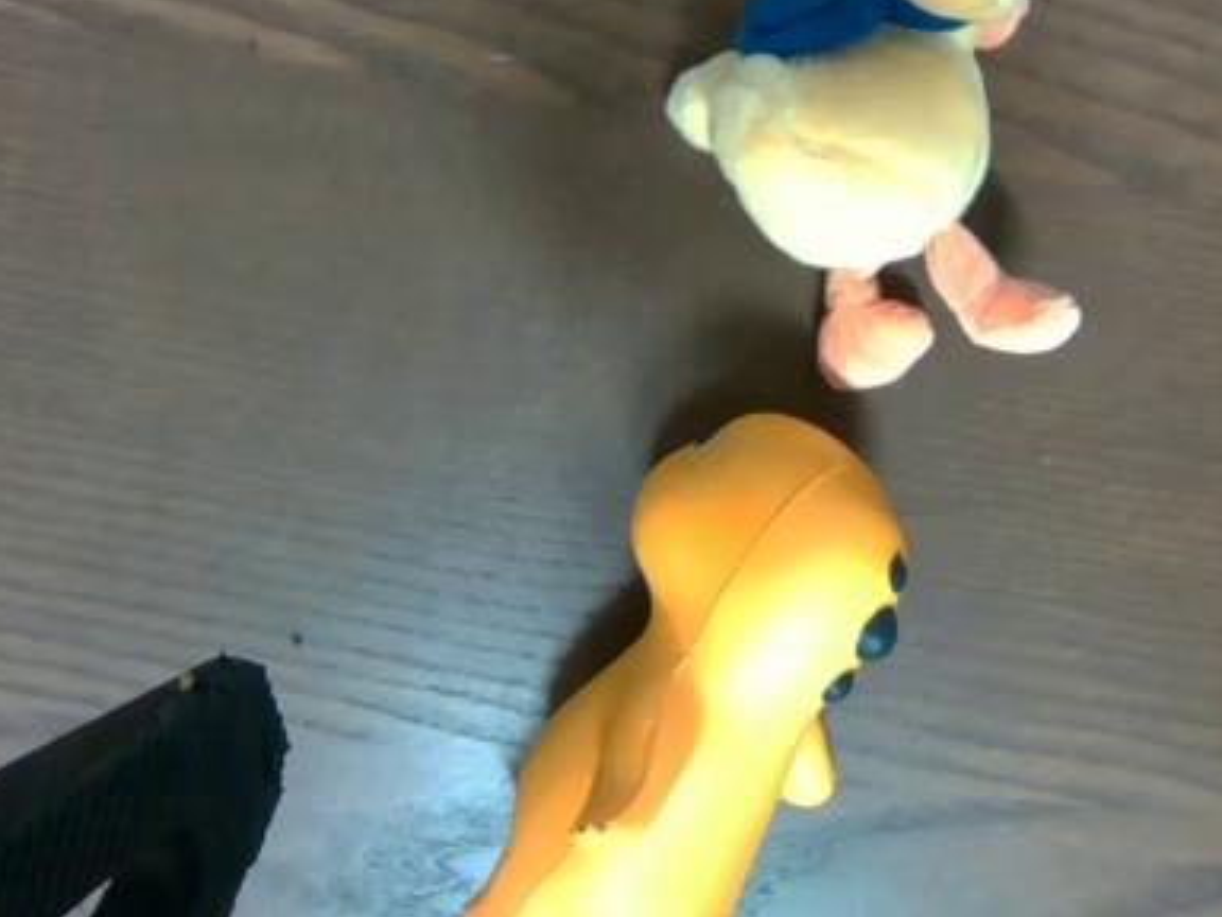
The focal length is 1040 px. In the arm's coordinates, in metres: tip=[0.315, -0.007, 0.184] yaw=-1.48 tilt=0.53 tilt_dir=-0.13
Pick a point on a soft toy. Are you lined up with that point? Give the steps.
Soft toy: at (832, 109)
Spot straight below the gripper: (665, 533)
Offset right in the image ≈ 0.035 m
Offset up in the image ≈ 0.097 m
Image right, in the arm's axes = (cos(yaw), sin(yaw)) = (cos(-1.48), sin(-1.48)) = (0.091, -0.996)
Image up, in the arm's axes = (-sin(yaw), cos(yaw)) = (0.996, 0.091)
Move = offset right × image right + offset up × image up = 0.035 × (0.091, -0.996) + 0.097 × (0.996, 0.091) = (0.100, -0.026) m
Goal = tip + move = (0.315, -0.007) + (0.100, -0.026) = (0.415, -0.033) m
Distance to move = √(0.100² + (-0.026)²) = 0.103 m
Lined up (within 0.02 m)? 0.103 ≥ 0.02, so no
